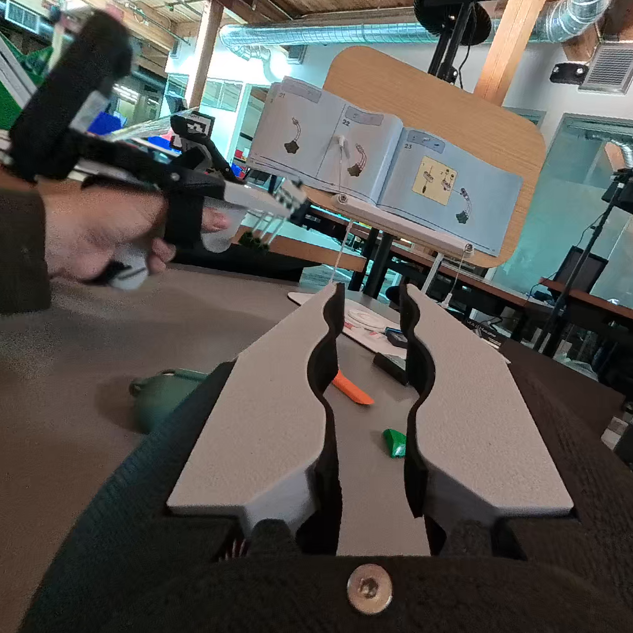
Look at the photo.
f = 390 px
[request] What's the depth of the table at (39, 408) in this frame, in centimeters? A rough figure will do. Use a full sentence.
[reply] In camera coordinates, the table at (39, 408) has a depth of 23 cm.
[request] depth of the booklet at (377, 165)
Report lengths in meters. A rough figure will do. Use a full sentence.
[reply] Relative to the camera, the booklet at (377, 165) sits at a depth of 0.53 m.
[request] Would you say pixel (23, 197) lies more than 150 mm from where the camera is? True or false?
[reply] True
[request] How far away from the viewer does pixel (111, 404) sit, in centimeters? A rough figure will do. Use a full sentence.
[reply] Pixel (111, 404) appears at a camera distance of 25 cm.
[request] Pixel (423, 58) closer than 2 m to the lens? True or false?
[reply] False
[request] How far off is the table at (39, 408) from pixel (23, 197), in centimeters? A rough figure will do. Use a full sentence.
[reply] The distance of pixel (23, 197) from the table at (39, 408) is about 14 cm.
